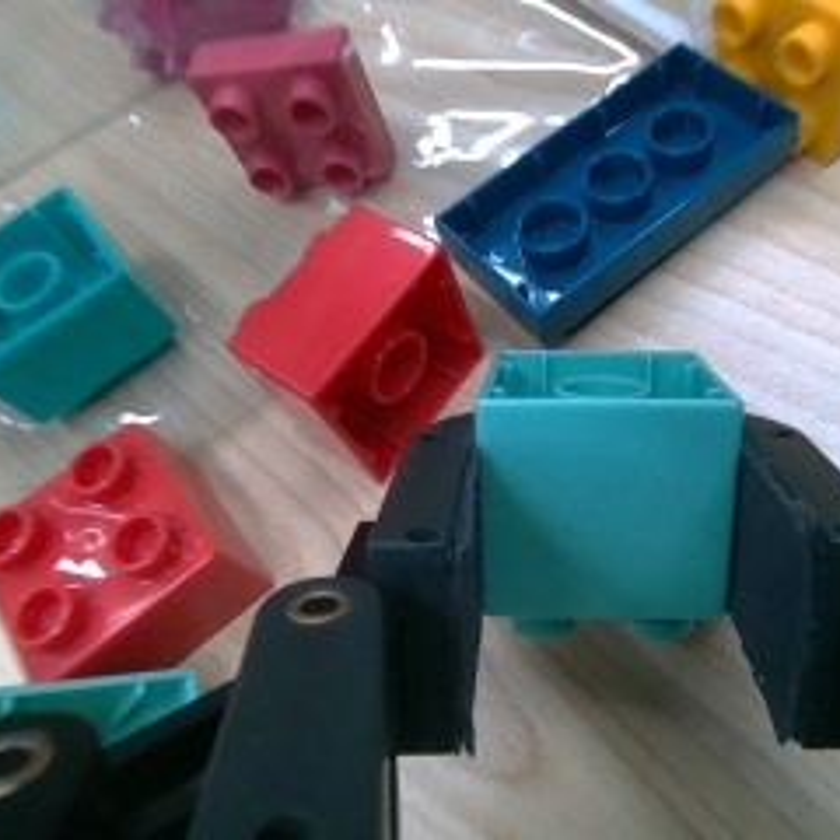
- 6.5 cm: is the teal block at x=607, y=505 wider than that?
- Nope
